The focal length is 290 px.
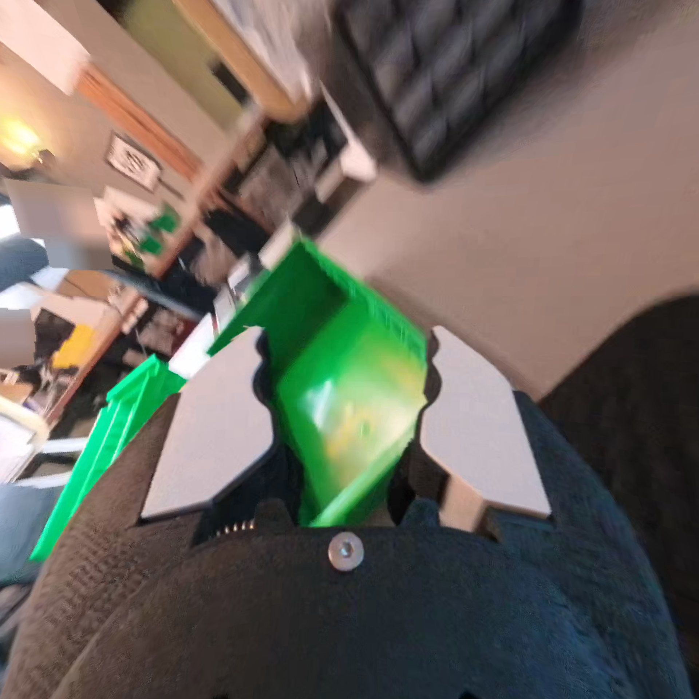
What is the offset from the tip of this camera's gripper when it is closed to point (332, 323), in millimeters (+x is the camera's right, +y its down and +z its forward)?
(-24, -28, 279)

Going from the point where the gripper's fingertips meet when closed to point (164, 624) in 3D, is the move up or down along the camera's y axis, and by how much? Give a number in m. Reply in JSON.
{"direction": "down", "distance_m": 0.049}

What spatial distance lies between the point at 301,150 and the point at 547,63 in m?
1.89

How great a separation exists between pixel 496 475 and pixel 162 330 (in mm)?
2894

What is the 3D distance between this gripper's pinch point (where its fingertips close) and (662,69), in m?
0.41

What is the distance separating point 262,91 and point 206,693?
629 millimetres

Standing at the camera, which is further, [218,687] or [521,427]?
[521,427]

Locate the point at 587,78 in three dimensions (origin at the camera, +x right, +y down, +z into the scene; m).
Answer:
(0.264, -0.300, 0.325)

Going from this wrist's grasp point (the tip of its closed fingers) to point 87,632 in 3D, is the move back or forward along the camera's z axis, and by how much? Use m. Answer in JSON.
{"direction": "back", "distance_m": 0.100}

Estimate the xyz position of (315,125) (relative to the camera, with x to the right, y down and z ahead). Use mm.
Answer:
(-209, -1387, 1819)

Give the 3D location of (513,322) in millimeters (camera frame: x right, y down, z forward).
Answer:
(148, -25, 264)

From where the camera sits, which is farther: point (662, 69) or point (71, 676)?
point (662, 69)

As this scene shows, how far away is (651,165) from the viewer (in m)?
0.25

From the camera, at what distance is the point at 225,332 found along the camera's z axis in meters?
0.40

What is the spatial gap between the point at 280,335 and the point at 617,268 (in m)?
0.37

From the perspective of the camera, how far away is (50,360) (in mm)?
2057

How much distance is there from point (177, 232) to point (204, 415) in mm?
1945

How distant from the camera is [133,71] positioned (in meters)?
4.87

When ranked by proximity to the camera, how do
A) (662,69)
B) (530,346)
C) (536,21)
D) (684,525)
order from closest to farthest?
(684,525), (530,346), (662,69), (536,21)

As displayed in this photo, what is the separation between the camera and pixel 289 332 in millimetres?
433

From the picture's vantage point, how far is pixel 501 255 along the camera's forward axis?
30.0 centimetres

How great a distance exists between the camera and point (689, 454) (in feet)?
0.51

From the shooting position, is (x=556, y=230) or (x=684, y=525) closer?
(x=684, y=525)

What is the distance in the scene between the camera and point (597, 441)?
180 millimetres

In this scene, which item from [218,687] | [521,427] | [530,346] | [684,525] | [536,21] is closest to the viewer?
[218,687]

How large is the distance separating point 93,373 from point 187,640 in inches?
96.35

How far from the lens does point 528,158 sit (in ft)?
1.08
